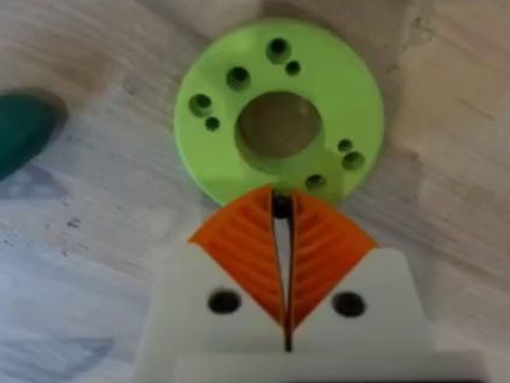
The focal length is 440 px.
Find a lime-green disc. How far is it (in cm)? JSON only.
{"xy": [287, 55], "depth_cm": 17.1}
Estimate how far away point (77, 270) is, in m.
0.240
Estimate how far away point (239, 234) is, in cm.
17.0
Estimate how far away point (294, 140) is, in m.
0.203
